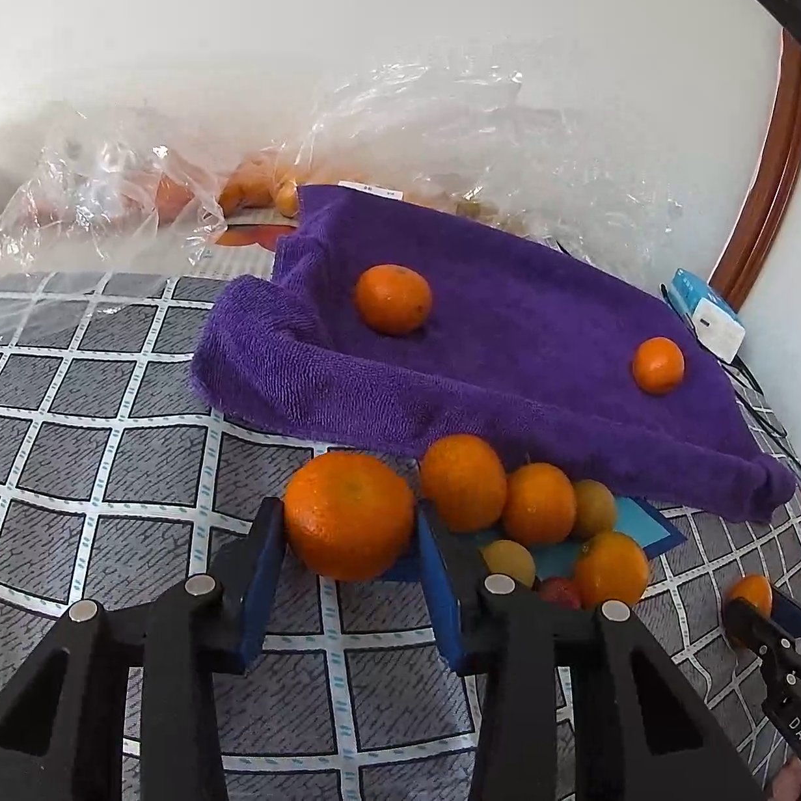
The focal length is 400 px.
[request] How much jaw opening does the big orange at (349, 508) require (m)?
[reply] About 0.037 meters
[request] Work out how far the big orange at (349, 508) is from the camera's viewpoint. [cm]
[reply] About 10.8 centimeters
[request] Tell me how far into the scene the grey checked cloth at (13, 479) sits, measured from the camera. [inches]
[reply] About 4.5 inches
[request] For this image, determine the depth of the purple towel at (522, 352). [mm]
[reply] About 224 millimeters
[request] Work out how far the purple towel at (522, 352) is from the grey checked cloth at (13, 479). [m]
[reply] About 0.269 meters
